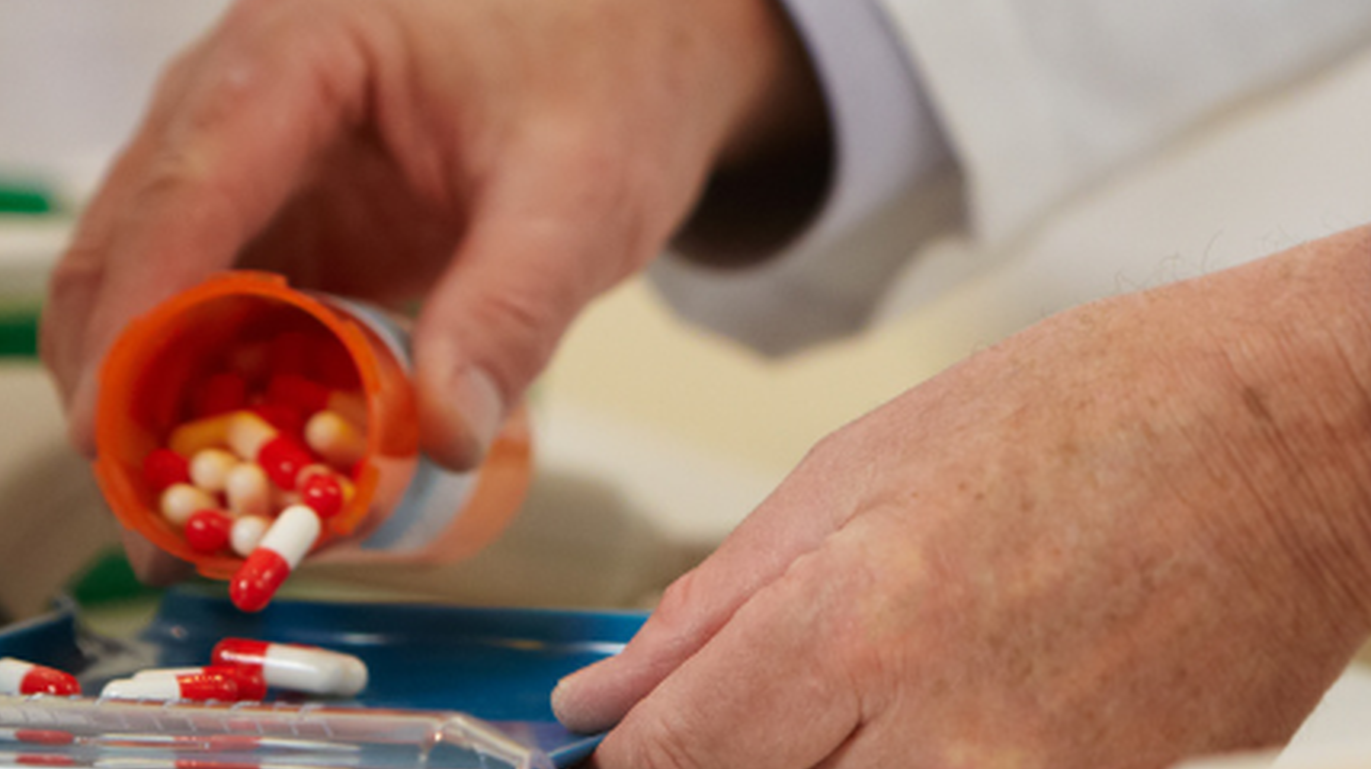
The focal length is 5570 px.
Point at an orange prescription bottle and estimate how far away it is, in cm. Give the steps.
Position in the image: (328, 360)
Endpoints: (107, 350), (523, 495)
Size in the image = sqrt((523 - 107)^2 + (495 - 350)^2) = 441 px
True size ≈ 9.6 cm
Depth = focal length * true size / size in the image = 5570 * 9.6 / 441 = 121.3 cm
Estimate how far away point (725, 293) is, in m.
1.46
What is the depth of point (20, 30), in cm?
282.2
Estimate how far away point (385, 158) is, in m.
1.35
